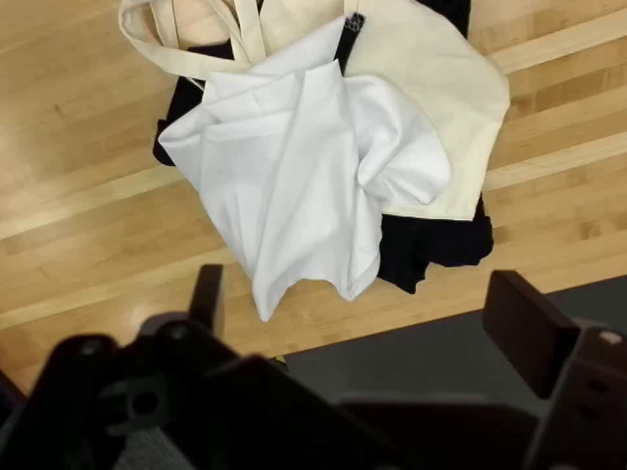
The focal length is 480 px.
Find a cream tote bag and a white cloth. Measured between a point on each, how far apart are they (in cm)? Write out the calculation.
Cream tote bag: at (413, 51), depth ≈ 42.9 cm
White cloth: at (303, 147), depth ≈ 44.5 cm
Gap in the image plane ≈ 12.8 cm
Depth gap = 44.5 − 42.9 = 1.6 cm
Total distance = √(gap in the image plane² + depth gap²) = √(12.8² + 1.6²) = 12.9 cm
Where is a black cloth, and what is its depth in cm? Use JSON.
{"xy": [450, 243], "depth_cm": 55.2}
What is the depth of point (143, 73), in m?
0.512
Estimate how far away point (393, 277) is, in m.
0.564
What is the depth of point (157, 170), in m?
0.565
